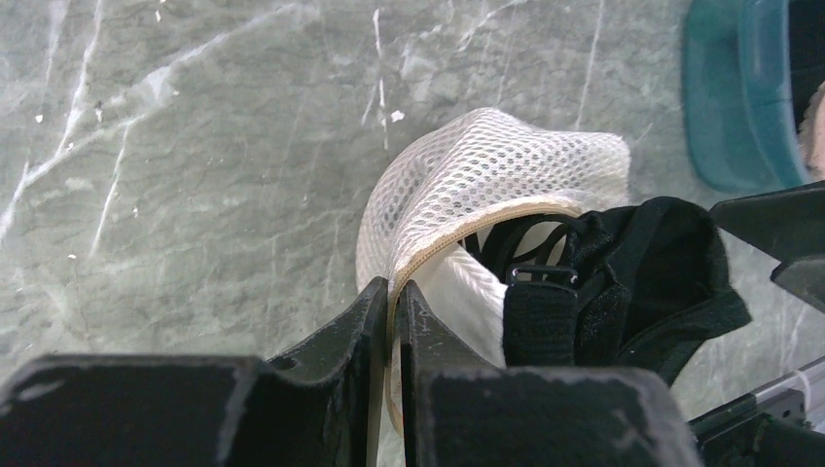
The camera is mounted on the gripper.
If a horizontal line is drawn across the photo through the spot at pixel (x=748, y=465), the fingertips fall above it.
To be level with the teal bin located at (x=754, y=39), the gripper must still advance 22.6 centimeters.
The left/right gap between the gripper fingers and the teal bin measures 25.6 centimeters to the right.
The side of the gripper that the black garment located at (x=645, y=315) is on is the right.
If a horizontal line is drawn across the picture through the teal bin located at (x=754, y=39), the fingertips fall below it.
